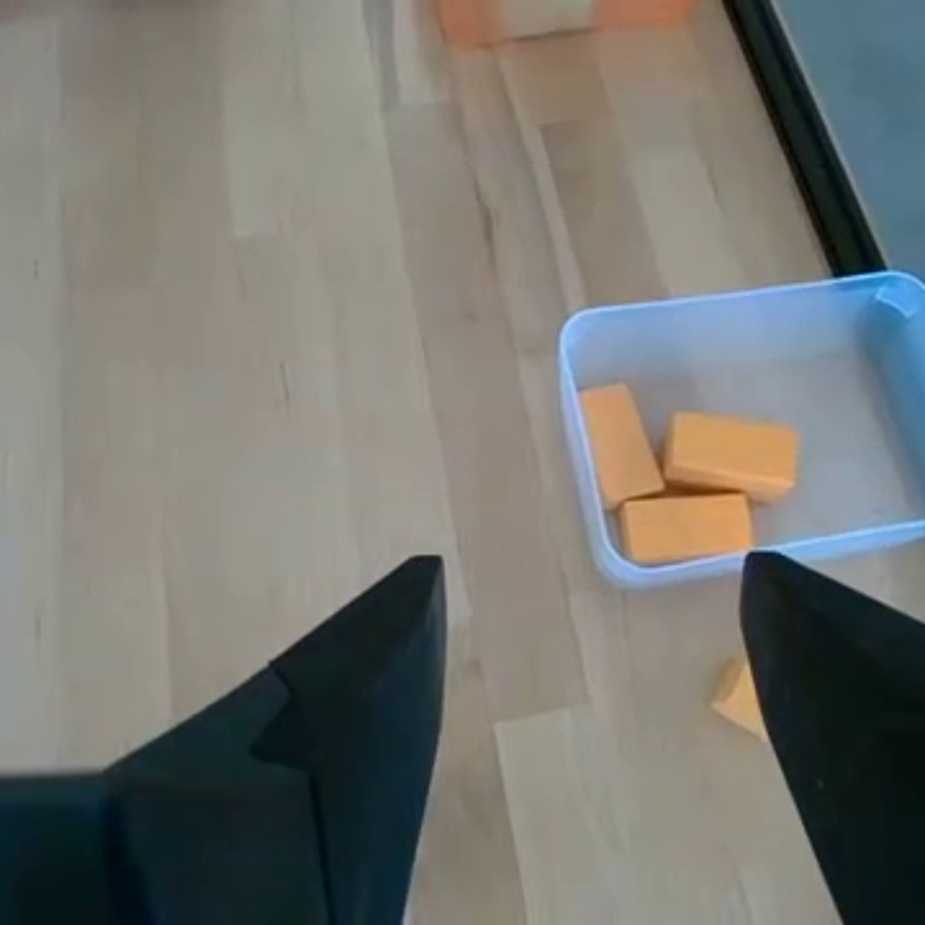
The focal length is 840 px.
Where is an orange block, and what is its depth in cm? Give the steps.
Location: (700, 525)
Opposite edges: (623, 534), (748, 520)
Size in pixels = √((748 - 623)² + (534 - 520)²) = 126 px
Real size ≈ 6.2 cm
Distance = focal length · real size / size in pixels = 840 · 6.2 / 126 = 41.3 cm
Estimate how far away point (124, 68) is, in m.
0.51
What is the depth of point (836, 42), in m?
1.66
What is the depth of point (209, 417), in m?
0.43
